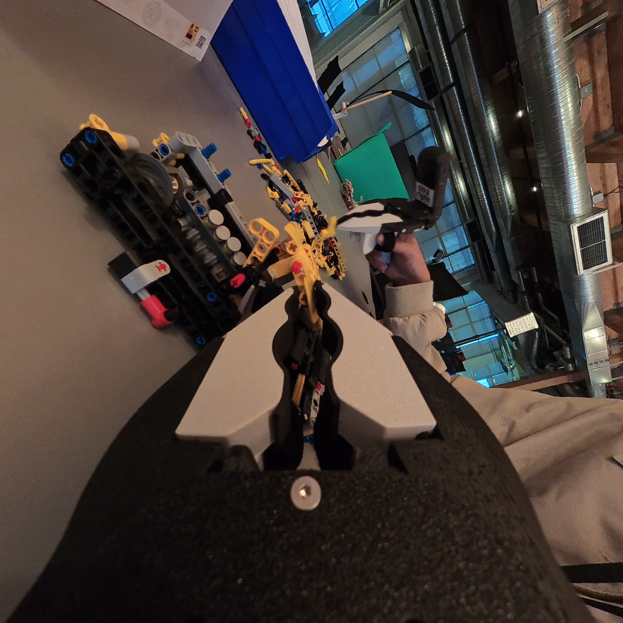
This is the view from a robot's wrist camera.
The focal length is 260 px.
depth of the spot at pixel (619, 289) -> Maybe 144.0 in.
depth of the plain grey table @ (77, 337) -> Maybe 3.9 in.
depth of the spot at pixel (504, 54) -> Maybe 139.0 in.
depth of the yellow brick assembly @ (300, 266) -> Maybe 5.3 in.
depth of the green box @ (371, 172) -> Maybe 50.8 in.
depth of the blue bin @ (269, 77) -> Maybe 14.5 in.
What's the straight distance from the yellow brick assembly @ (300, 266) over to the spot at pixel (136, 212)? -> Approximately 3.1 in.
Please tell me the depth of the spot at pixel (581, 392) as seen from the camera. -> Around 168.7 in.
